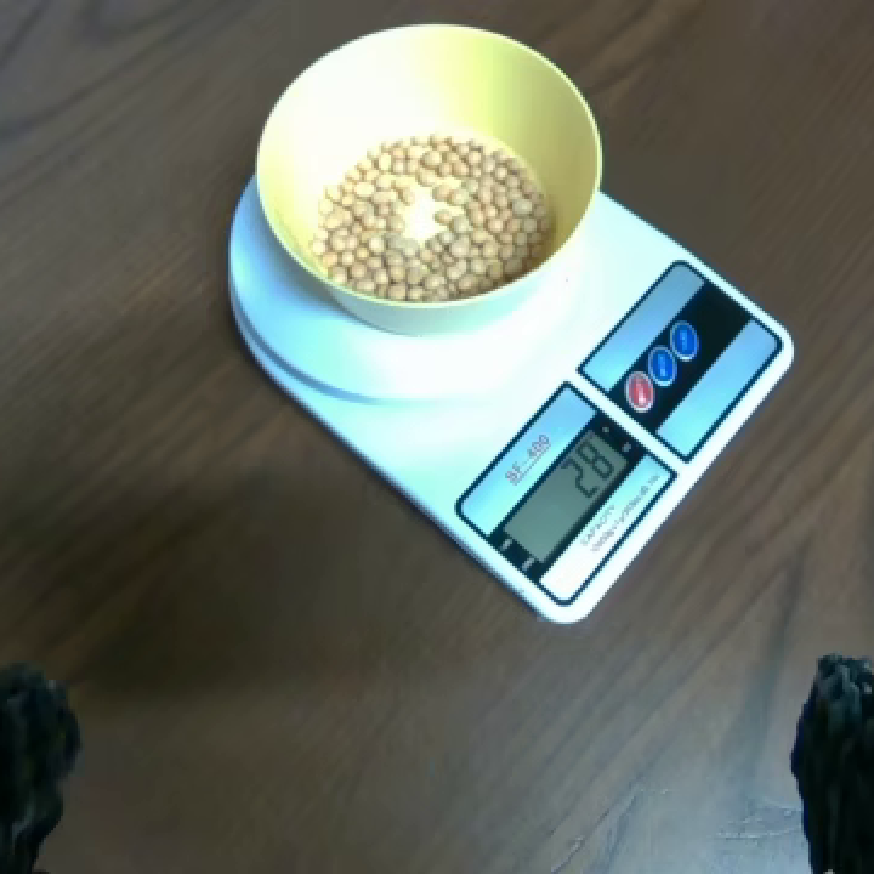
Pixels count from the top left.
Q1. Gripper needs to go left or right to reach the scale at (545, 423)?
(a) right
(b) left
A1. (a) right

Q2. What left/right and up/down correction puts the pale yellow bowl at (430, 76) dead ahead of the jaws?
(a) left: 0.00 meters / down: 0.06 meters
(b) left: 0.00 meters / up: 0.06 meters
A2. (b) left: 0.00 meters / up: 0.06 meters

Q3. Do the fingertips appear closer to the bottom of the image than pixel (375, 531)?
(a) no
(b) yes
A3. (b) yes

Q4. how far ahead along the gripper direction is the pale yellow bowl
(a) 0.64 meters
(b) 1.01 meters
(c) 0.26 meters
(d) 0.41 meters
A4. (c) 0.26 meters

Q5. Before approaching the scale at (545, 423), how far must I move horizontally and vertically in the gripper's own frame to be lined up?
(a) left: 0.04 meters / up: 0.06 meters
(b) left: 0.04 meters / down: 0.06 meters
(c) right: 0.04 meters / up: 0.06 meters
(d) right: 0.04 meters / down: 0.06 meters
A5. (d) right: 0.04 meters / down: 0.06 meters

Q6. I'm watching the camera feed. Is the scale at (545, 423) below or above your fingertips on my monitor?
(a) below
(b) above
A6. (b) above

